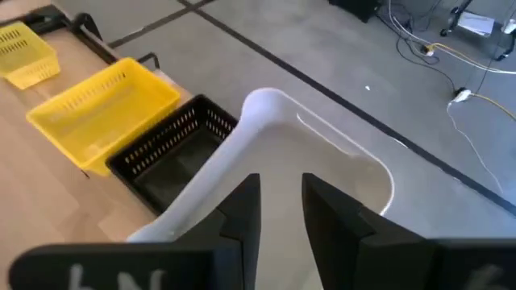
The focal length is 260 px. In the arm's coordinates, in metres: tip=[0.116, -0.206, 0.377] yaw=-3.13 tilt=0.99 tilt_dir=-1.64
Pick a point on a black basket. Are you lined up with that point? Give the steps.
Black basket: pixel (158, 162)
Spot straight below the gripper: below the image
Offset right in the image ≈ -0.124 m
Offset up in the image ≈ 0.148 m
Image right, in the arm's axes = (cos(yaw), sin(yaw)) = (cos(-3.13), sin(-3.13)) = (-1.000, -0.012)
Image up, in the arm's axes = (-sin(yaw), cos(yaw)) = (0.012, -1.000)
Move = offset right × image right + offset up × image up = -0.124 × (-1.000, -0.012) + 0.148 × (0.012, -1.000) = (0.126, -0.147) m
Target = tip + move = (0.116, -0.206) + (0.126, -0.147) = (0.242, -0.353) m
Distance to move = √(0.126² + (-0.147)²) = 0.194 m
Lined up (within 0.02 m)? 0.194 ≥ 0.02, so no
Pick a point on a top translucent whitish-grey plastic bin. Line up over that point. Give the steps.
Top translucent whitish-grey plastic bin: pixel (282, 144)
Spot straight below the gripper: below the image
Offset right in the image ≈ 0.034 m
Offset up in the image ≈ 0.125 m
Image right, in the arm's axes = (cos(yaw), sin(yaw)) = (cos(-3.13), sin(-3.13)) = (-1.000, -0.012)
Image up, in the arm's axes = (-sin(yaw), cos(yaw)) = (0.012, -1.000)
Move = offset right × image right + offset up × image up = 0.034 × (-1.000, -0.012) + 0.125 × (0.012, -1.000) = (-0.033, -0.125) m
Target = tip + move = (0.116, -0.206) + (-0.033, -0.125) = (0.083, -0.331) m
Distance to move = √((-0.033)² + (-0.125)²) = 0.129 m
Already lined up (within 0.02 m)? 0.129 ≥ 0.02, so no
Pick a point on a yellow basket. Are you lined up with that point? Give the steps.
Yellow basket: pixel (93, 118)
Spot straight below the gripper: below the image
Offset right in the image ≈ -0.232 m
Offset up in the image ≈ 0.213 m
Image right, in the arm's axes = (cos(yaw), sin(yaw)) = (cos(-3.13), sin(-3.13)) = (-1.000, -0.012)
Image up, in the arm's axes = (-sin(yaw), cos(yaw)) = (0.012, -1.000)
Move = offset right × image right + offset up × image up = -0.232 × (-1.000, -0.012) + 0.213 × (0.012, -1.000) = (0.235, -0.210) m
Target = tip + move = (0.116, -0.206) + (0.235, -0.210) = (0.351, -0.416) m
Distance to move = √(0.235² + (-0.210)²) = 0.315 m
Lined up (within 0.02 m)? 0.315 ≥ 0.02, so no
